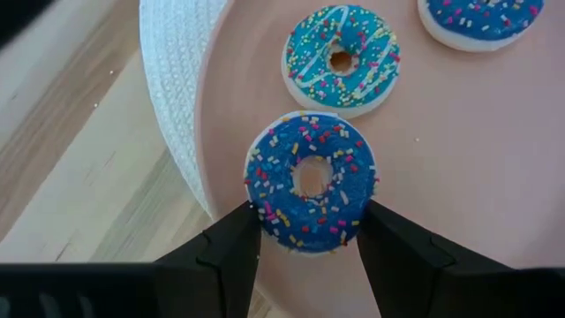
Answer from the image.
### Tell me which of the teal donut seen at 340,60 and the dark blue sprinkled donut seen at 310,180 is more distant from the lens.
the teal donut

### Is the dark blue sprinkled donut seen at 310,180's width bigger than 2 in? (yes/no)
no

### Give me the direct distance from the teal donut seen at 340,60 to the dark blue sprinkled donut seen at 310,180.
around 5.5 cm

